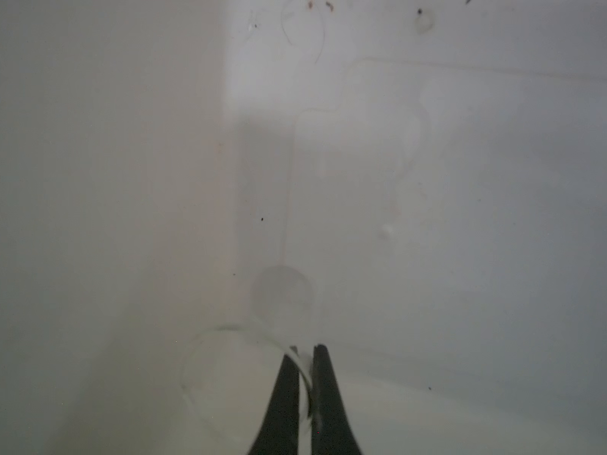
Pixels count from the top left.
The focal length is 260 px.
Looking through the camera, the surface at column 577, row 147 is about 10.0 cm away.
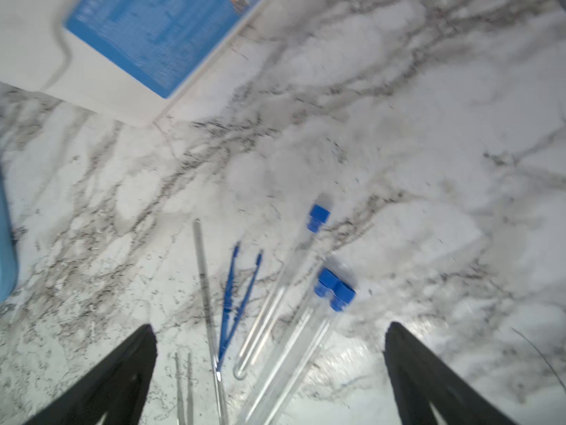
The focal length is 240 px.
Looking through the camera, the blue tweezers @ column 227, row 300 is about 22.0 cm away.
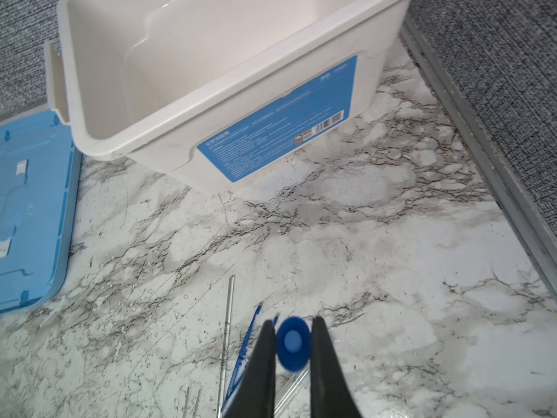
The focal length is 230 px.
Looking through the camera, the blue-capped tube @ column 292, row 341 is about 8.9 cm away.
